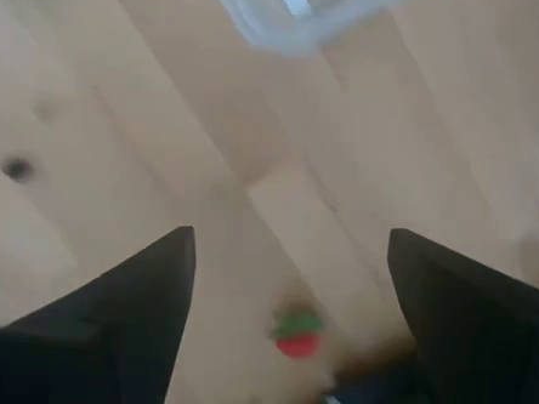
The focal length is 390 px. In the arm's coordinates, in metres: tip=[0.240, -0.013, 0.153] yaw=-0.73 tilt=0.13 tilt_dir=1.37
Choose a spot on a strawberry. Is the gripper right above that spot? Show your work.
Strawberry: at (296, 330)
Spot straight below the gripper: (292, 151)
Error right in the image ≈ 0.006 m
Error up in the image ≈ -0.138 m
Image right, in the arm's axes = (cos(yaw), sin(yaw)) = (cos(-0.73), sin(-0.73)) = (0.745, -0.667)
Image up, in the arm's axes = (-sin(yaw), cos(yaw)) = (0.667, 0.745)
Move = error right × image right + error up × image up = 0.006 × (0.745, -0.667) + (-0.138) × (0.667, 0.745) = (-0.088, -0.107) m
Goal = tip + move = (0.240, -0.013) + (-0.088, -0.107) = (0.152, -0.120) m
Length of the move = √((-0.088)² + (-0.107)²) = 0.139 m
Lined up (within 0.02 m)? 0.139 ≥ 0.02, so no
